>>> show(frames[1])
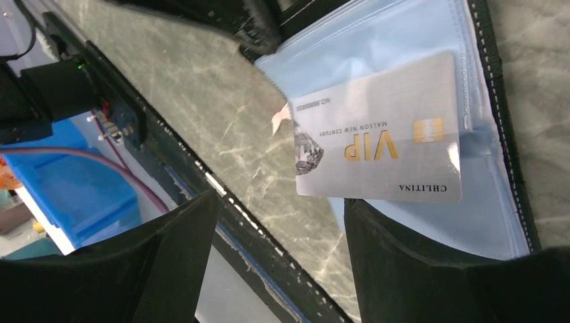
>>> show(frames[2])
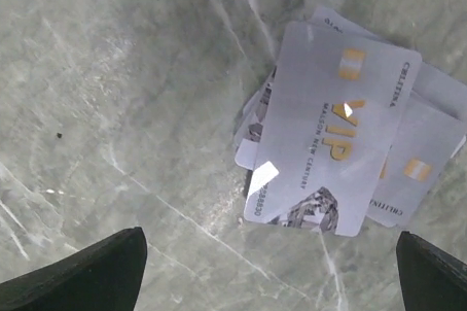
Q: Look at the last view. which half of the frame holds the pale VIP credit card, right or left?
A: right
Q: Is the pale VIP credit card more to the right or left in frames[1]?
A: right
